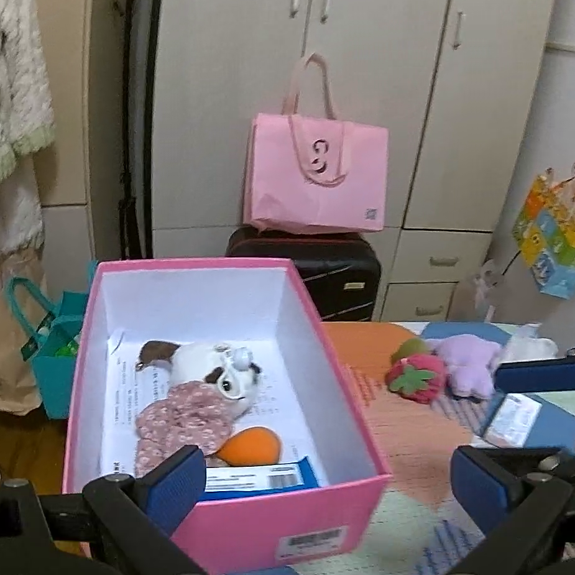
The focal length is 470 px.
Q: The black suitcase at x=319, y=265 stays put; to reach it, must the strawberry plush at x=418, y=377 move farther from the camera or closer to it?
A: farther
Q: Which side of the strawberry plush at x=418, y=377 is the black suitcase at x=319, y=265 on in the image, left or right?
A: left
Q: For a robot that picked up the purple plush at x=471, y=365, which way would it carry it to reach the blue-white packet at x=257, y=477, left or right in the frame?
A: left
Q: When the black suitcase at x=319, y=265 is moved over to the pink box at x=344, y=508, does it end up farther from the camera or closer to it?
A: closer
Q: Destination is the pink tote at x=319, y=172. Moving the white-and-brown dog plush at x=219, y=377 there: closer to the camera or farther from the camera?
A: farther
Q: From the camera's view, to reach the pink box at x=344, y=508, which way must the purple plush at x=471, y=365 travel horizontally?
A: left
Q: Quick one: in the image, is the blue-white packet at x=257, y=477 right of the small white packet at x=511, y=421 or left of it?
A: left
